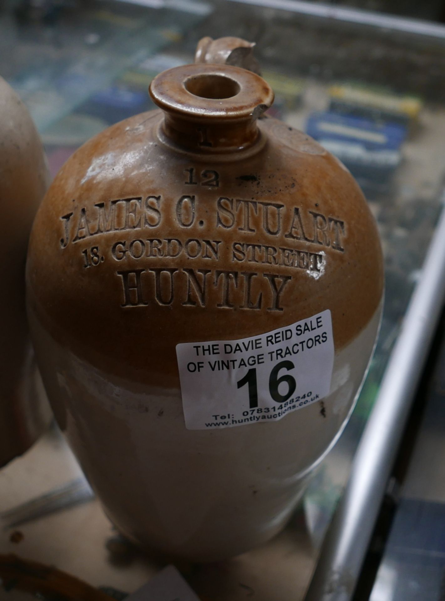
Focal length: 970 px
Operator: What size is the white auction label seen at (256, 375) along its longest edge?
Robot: 0.076 m
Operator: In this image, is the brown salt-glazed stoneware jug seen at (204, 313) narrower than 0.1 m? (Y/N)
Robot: N
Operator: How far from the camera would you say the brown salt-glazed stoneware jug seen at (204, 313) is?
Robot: 0.450 m
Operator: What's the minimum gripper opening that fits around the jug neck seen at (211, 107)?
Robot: 0.055 m
